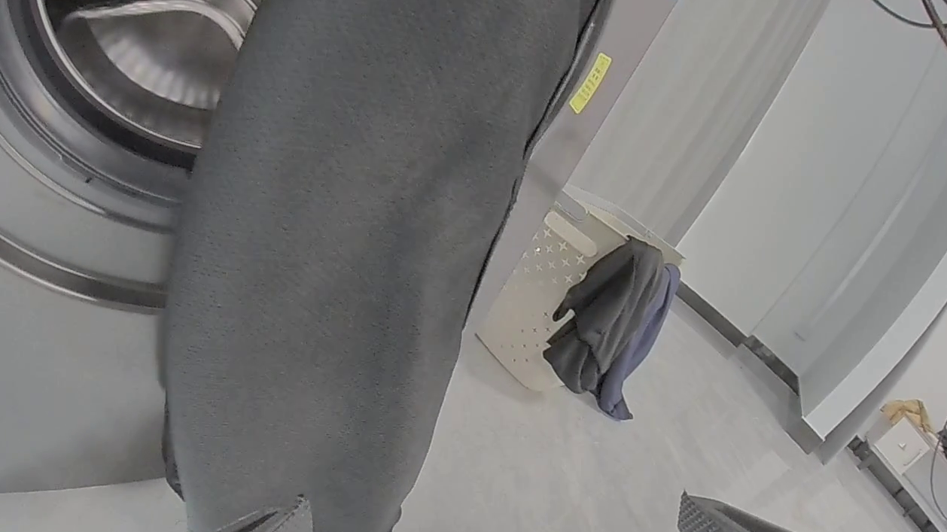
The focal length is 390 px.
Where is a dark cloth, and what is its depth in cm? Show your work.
Location: (610, 302)
Edges: (558, 376), (650, 245)
Apparent size = √((650 - 558)² + (376 - 245)²) = 160 px
Actual size ≈ 24.8 cm
Depth = focal length · actual size / apparent size = 390 · 24.8 / 160 = 60.5 cm
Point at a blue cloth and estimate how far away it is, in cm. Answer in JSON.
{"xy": [610, 390], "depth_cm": 76.9}
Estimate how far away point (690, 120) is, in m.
1.44
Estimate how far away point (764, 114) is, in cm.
180.9
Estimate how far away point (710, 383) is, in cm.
133.8
